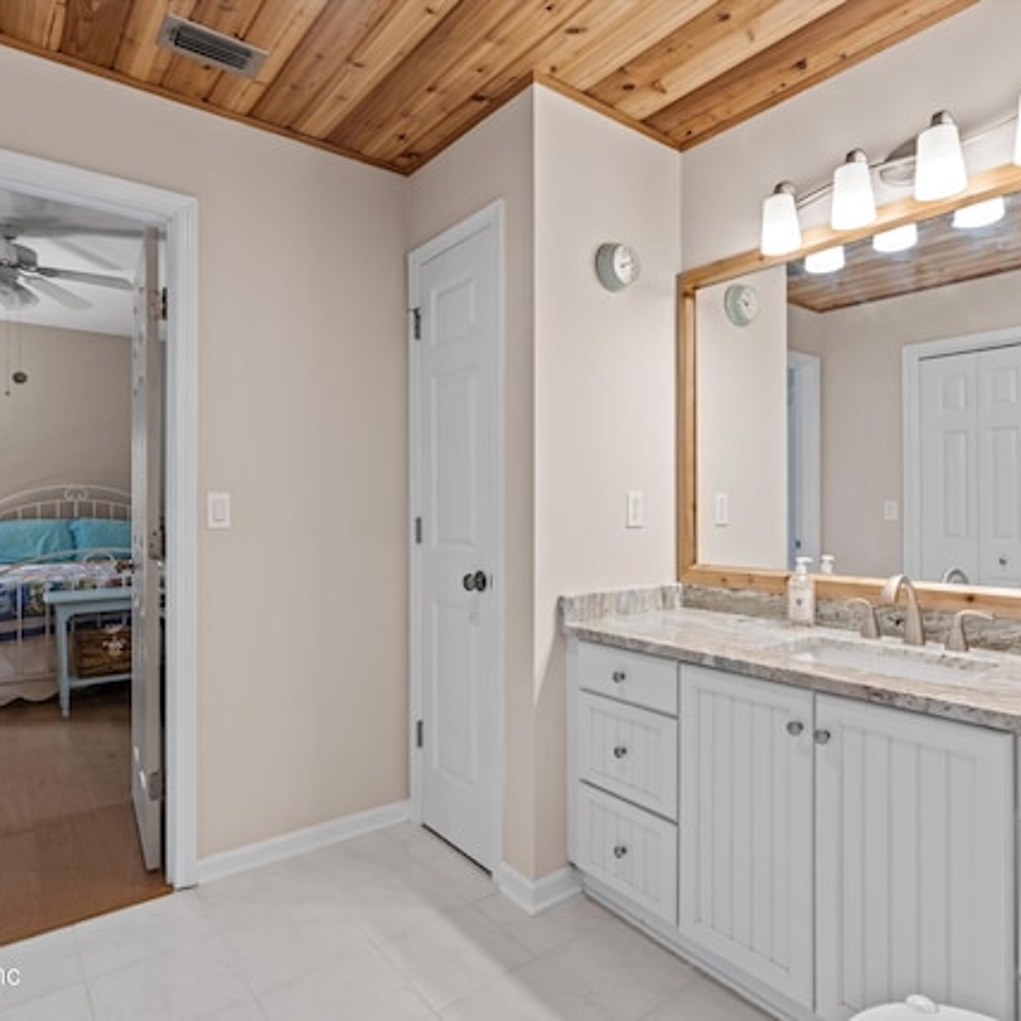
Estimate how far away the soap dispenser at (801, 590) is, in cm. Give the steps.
Edge pixels: (801, 556), (801, 624)
Real span ≈ 20.0 cm
Apparent span = 624 − 556 = 68 px
Focal length ≈ 730 px
Depth = focal length × real span / apparent span = 730 × 20.0 / 68 = 214.7 cm
